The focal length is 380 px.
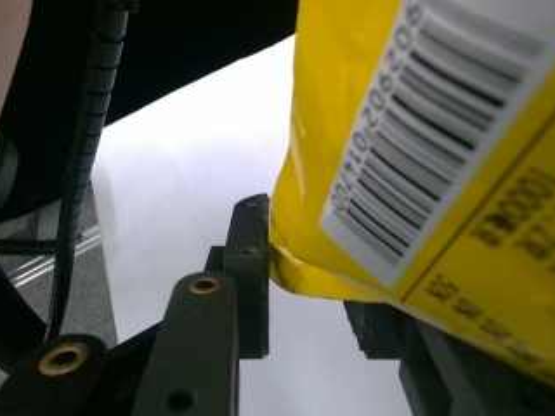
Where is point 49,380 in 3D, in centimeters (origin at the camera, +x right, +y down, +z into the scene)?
(-3.4, 2.6, 5.6)

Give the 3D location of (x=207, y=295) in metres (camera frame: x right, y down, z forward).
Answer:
(-0.014, 0.017, 0.074)

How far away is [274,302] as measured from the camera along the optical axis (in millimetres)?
226

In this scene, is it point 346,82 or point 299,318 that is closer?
point 346,82

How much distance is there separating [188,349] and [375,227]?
0.129 feet

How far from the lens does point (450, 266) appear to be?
0.206 ft

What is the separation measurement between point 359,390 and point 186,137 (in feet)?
0.84

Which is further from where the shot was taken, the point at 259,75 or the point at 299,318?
the point at 259,75

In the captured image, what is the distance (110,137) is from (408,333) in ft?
1.23

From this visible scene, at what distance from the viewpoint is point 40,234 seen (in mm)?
1282

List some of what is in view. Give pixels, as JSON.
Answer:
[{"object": "barcode panel", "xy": [427, 137]}]

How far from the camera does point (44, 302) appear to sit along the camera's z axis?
3.705 ft

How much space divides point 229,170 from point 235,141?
3.4 centimetres

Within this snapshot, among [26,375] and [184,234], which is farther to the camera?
[184,234]

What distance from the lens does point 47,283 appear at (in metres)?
1.18

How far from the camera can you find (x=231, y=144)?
322 millimetres

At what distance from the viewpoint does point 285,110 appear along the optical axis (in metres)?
0.33

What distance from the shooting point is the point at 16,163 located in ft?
0.85
